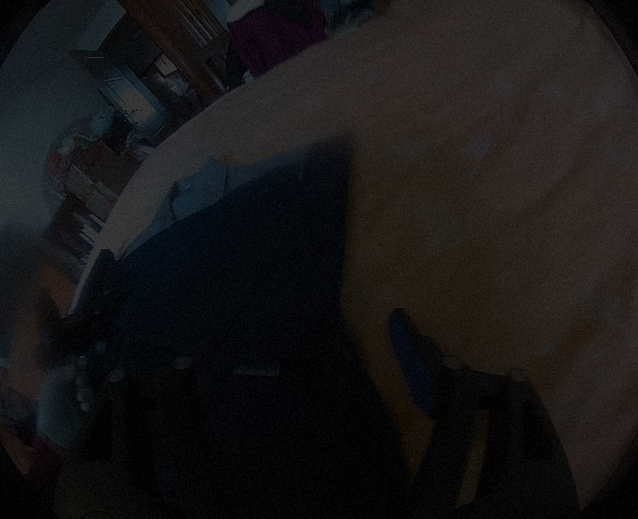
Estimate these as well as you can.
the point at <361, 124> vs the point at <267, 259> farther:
point at <361, 124>
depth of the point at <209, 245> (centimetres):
21
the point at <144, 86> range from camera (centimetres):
163
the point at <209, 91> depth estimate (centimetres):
151
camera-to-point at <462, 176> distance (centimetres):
14
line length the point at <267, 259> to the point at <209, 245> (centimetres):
7
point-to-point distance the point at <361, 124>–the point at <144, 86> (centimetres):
284
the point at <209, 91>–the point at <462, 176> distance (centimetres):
208
